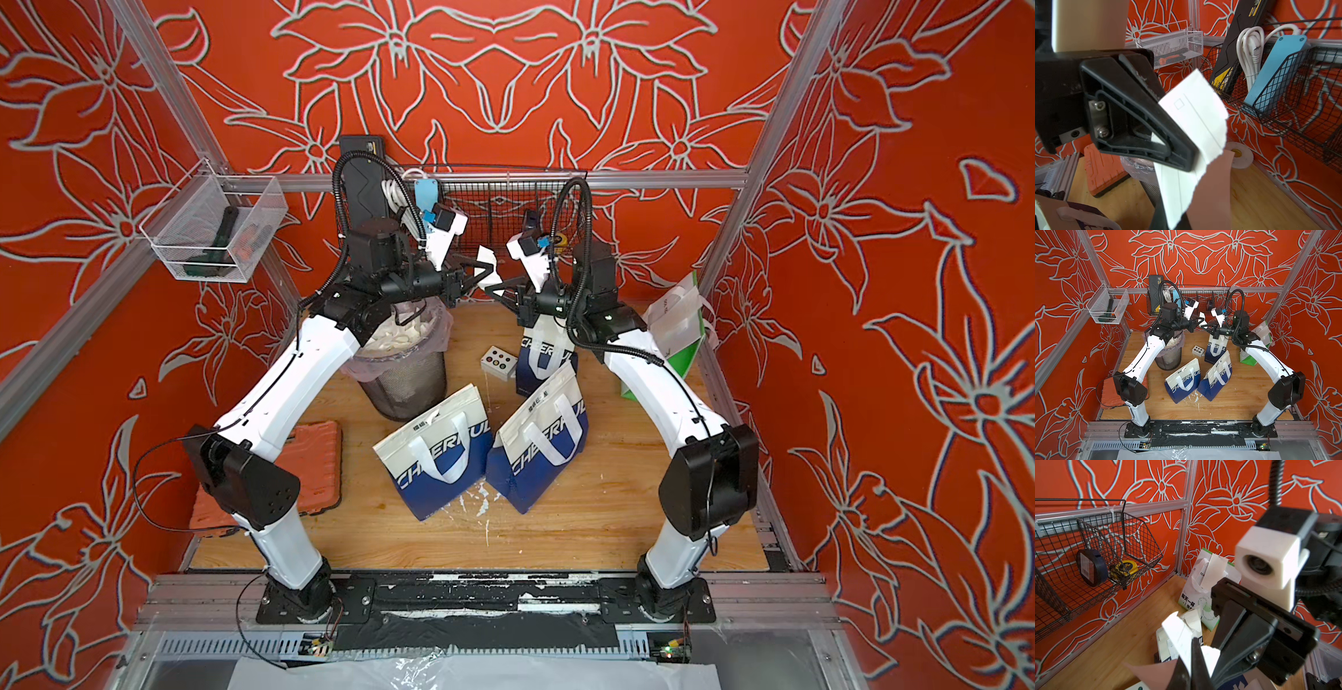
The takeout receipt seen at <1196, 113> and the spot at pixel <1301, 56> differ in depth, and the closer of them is the takeout receipt seen at <1196, 113>.
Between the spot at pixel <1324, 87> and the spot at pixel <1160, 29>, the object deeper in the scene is the spot at pixel <1160, 29>.
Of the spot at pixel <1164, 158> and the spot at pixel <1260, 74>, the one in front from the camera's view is the spot at pixel <1164, 158>.
